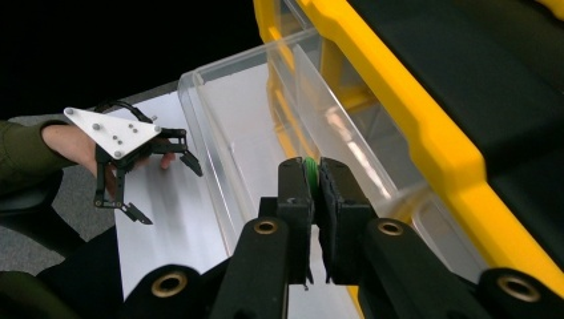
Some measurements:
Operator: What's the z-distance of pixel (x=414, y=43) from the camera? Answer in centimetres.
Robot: ~14.0 centimetres.
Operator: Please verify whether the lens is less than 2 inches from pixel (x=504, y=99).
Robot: No.
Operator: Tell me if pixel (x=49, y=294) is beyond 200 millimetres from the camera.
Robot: Yes.
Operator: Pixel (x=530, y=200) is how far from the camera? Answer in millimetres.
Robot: ~108 millimetres.
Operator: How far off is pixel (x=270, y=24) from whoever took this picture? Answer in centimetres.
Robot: ~27.8 centimetres.
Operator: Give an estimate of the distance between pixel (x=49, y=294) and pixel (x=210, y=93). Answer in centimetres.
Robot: ~47.5 centimetres.
